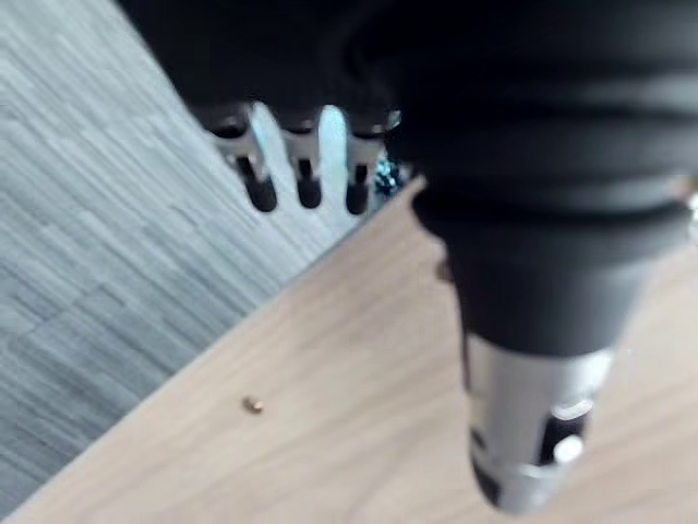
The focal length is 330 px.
Tell me how far into the scene the spot at pixel 496,502 sits, measured from the camera.

approximately 64mm

Tell me how far into the scene the spot at pixel 650,126 sits, measured from the camera.

approximately 35mm

Tell me how far into the scene the spot at pixel 115,393 sits, measured from the camera.

approximately 666mm

Tell me how far into the scene the spot at pixel 481,436 sits, measured from the camera.

approximately 60mm

Tell me how far into the scene the spot at pixel 84,226 sits, measured from the camera.

approximately 835mm

Tell me how far into the scene the spot at pixel 52,348 sits, measured from the camera.

approximately 630mm

How far away from the viewer does the spot at pixel 32,128 sit?

approximately 863mm

